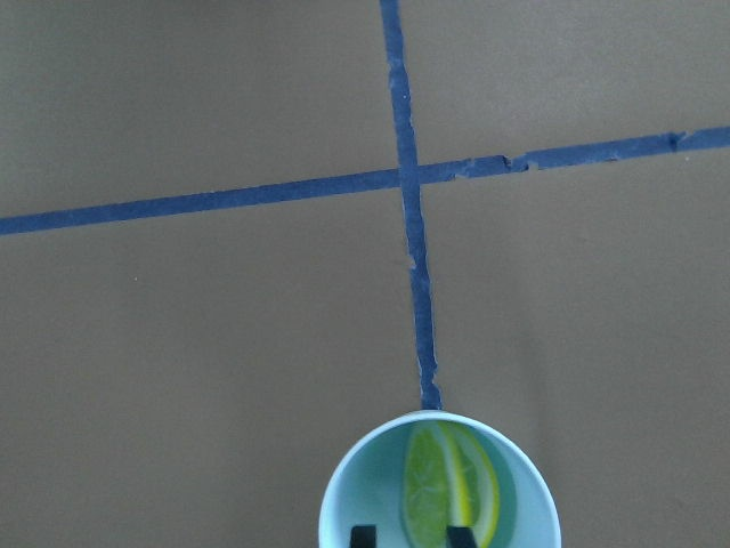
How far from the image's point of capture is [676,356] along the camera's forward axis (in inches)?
9.52

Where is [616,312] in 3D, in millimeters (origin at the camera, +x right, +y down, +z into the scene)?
(117, 19, 247)

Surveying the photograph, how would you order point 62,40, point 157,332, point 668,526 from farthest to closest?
point 62,40
point 157,332
point 668,526

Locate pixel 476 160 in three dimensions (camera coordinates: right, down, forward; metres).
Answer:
(0.055, -0.056, 0.264)

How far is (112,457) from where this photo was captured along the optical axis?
27.3 cm

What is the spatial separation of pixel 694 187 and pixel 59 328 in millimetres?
330

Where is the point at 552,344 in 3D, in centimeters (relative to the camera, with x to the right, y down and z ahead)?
(8.8, 3.4, 25.0)

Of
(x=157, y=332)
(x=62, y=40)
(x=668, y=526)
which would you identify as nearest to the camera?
(x=668, y=526)

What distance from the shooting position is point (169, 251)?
0.280 metres

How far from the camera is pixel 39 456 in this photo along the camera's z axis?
27.8 centimetres

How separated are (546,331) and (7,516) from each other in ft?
0.966

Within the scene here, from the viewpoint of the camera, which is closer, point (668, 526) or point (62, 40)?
point (668, 526)

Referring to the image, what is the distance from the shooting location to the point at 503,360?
0.252 metres

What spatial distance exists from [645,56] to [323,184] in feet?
0.560

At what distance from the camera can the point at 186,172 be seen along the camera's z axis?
284 millimetres

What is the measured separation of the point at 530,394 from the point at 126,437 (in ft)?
0.673

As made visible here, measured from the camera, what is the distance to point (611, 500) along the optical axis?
23.9cm

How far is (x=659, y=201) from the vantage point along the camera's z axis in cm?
25.0

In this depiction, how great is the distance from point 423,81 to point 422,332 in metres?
0.129

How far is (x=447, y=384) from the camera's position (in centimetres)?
25.4

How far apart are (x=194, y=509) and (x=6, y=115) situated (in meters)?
0.245

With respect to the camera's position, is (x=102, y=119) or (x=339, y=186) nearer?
(x=339, y=186)
